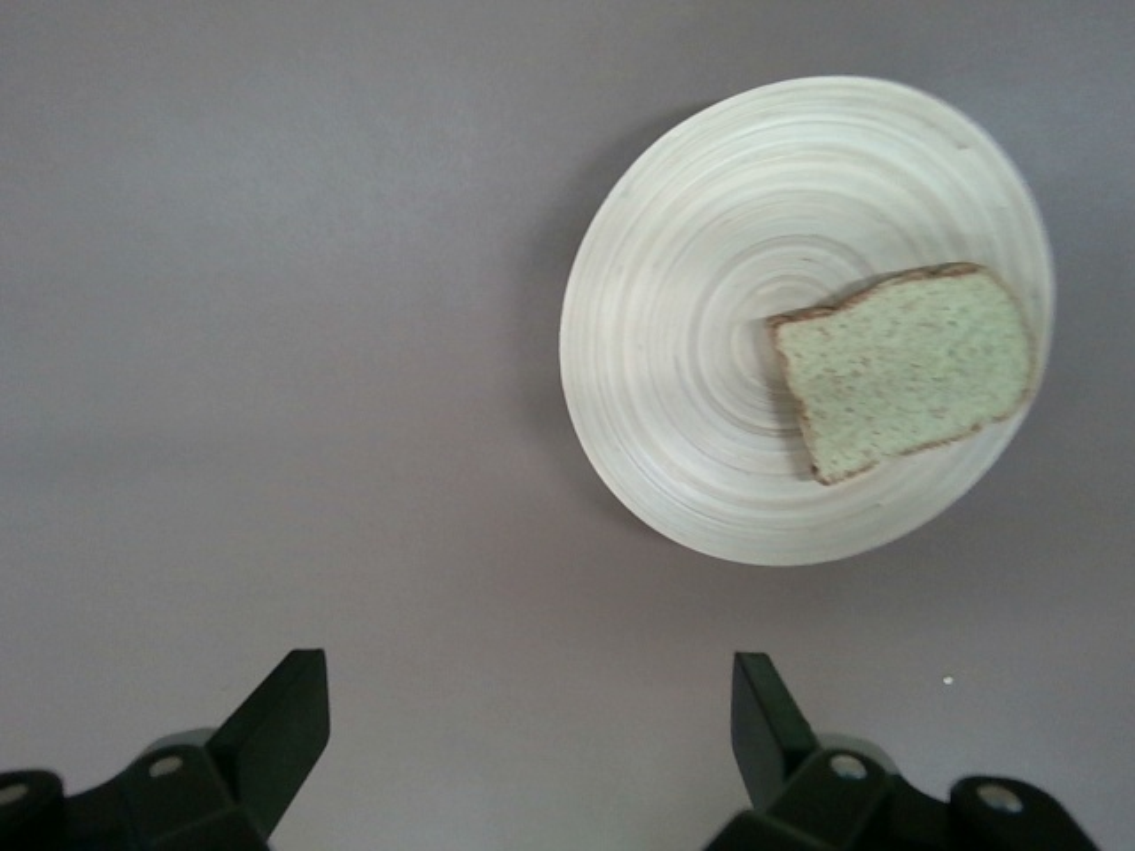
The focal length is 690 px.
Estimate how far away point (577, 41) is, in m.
0.405
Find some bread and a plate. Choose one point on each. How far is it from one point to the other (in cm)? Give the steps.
Bread: pixel (900, 371), depth ≈ 43.1 cm
Plate: pixel (809, 187), depth ≈ 41.4 cm
Difference across the image ≈ 12.7 cm
Depth difference = 43.1 - 41.4 = 1.7 cm
Total distance = sqrt(difference across the image^2 + depth difference^2) = sqrt(12.7^2 + 1.7^2) = 12.8 cm
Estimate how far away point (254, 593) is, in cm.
51.6
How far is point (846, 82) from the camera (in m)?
0.375
